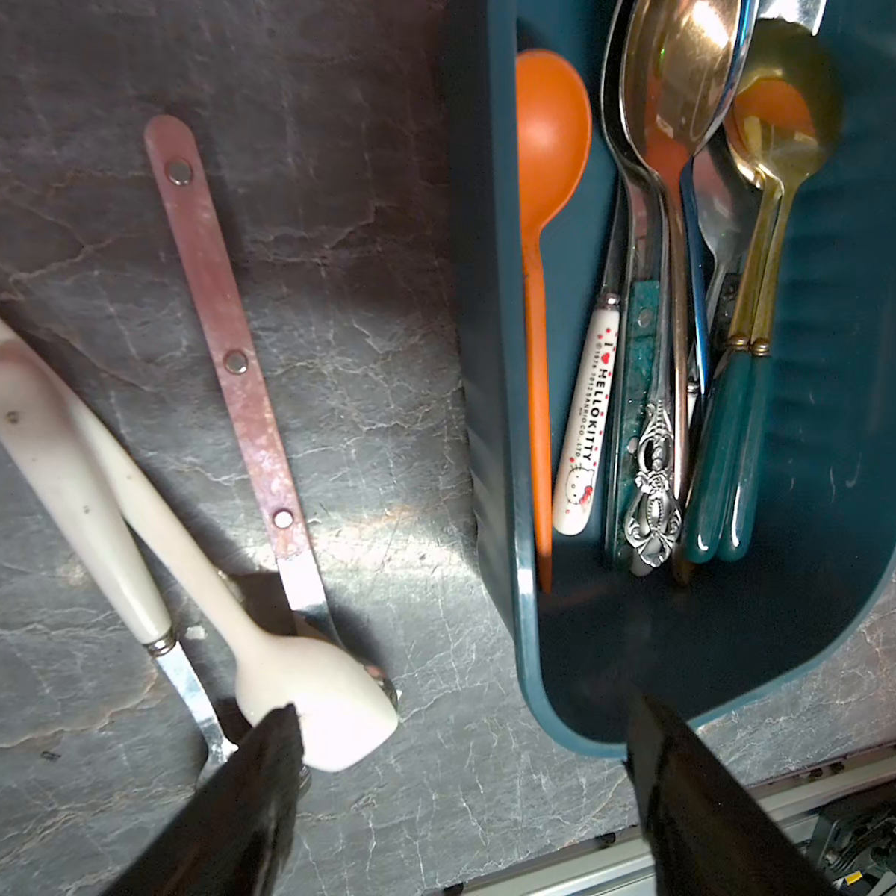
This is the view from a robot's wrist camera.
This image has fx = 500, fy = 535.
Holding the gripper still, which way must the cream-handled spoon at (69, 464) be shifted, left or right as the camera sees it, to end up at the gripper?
right
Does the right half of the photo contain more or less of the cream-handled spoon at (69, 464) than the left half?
less
